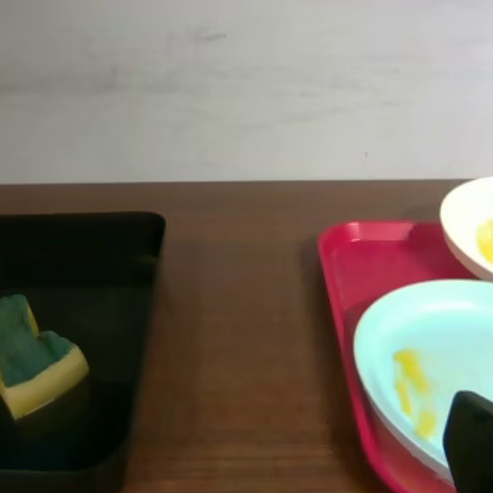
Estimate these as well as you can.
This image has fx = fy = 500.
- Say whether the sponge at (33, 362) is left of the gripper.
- Yes.
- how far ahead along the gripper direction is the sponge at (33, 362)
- 0.185 meters.
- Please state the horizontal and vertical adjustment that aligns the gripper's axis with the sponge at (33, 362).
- Left: 0.109 meters / down: 0.137 meters.
